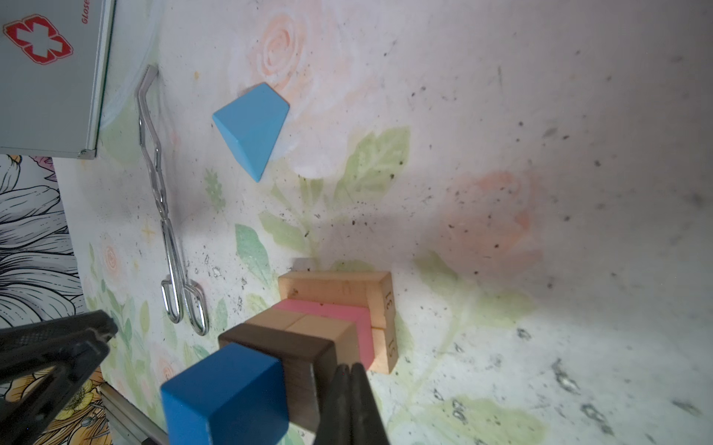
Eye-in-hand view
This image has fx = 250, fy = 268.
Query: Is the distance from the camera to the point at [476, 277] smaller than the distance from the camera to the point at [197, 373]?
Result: No.
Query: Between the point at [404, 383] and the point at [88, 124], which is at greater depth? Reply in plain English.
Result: Looking at the point at [404, 383] and the point at [88, 124], the one further back is the point at [88, 124].
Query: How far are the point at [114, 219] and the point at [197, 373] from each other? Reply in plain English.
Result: Measured in 3D, the distance from the point at [114, 219] to the point at [197, 373] is 13.7 inches.
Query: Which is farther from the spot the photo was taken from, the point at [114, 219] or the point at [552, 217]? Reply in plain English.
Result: Ranking the point at [114, 219] and the point at [552, 217] by depth, the farther comes out as the point at [114, 219].
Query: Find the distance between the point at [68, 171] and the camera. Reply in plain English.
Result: The distance from the camera to the point at [68, 171] is 15.3 inches.
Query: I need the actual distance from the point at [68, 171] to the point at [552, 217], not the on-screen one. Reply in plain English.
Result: In the real scene, the point at [68, 171] and the point at [552, 217] are separated by 23.6 inches, point to point.
